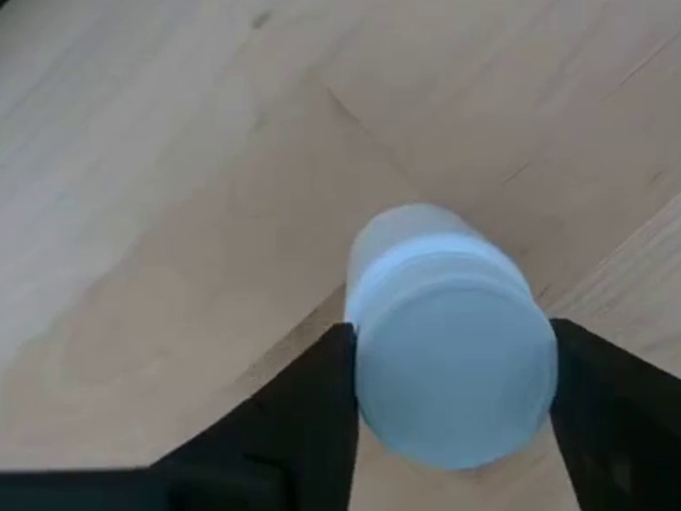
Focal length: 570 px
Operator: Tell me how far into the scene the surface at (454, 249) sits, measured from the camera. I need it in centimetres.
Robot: 11.6 cm
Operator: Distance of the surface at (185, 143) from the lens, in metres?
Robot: 0.163 m
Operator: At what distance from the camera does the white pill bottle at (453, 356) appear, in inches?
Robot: 4.0 in
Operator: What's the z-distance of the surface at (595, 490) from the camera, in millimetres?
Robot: 80 mm
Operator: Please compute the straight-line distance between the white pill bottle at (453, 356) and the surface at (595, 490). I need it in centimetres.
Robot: 3.2 cm
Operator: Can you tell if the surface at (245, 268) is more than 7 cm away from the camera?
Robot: Yes
